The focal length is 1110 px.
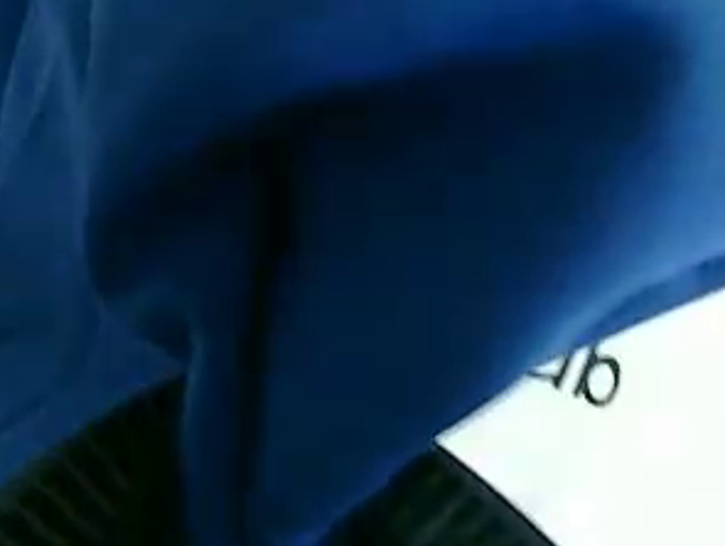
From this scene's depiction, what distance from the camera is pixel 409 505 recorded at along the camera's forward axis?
0.112m

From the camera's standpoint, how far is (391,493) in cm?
11.4

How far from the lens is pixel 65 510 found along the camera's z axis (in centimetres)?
10.7

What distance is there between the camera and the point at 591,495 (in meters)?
0.344

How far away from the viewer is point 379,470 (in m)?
0.113

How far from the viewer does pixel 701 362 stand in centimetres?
35.0

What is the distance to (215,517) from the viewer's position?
12.0 cm

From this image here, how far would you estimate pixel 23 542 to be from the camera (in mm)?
101

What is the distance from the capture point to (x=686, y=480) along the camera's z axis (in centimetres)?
35.7
